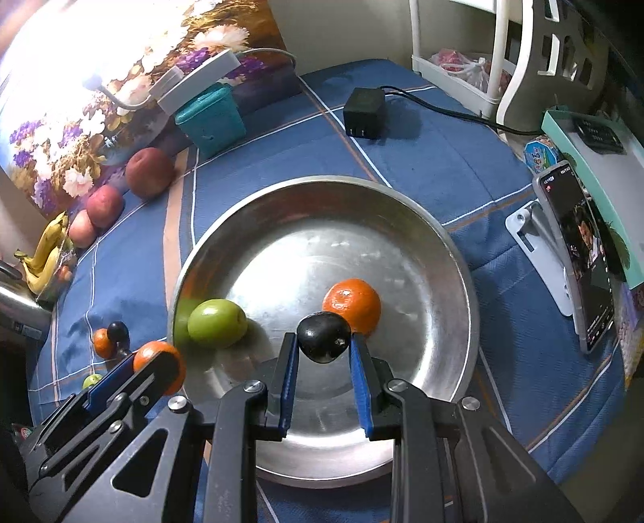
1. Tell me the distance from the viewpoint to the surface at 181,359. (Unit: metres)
0.125 m.
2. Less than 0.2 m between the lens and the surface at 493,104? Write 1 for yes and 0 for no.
0
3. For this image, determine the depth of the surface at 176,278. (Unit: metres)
Close to 0.230 m.
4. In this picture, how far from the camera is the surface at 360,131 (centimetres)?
It's roughly 24.4 cm from the lens.
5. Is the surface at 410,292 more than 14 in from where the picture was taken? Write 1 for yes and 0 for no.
0
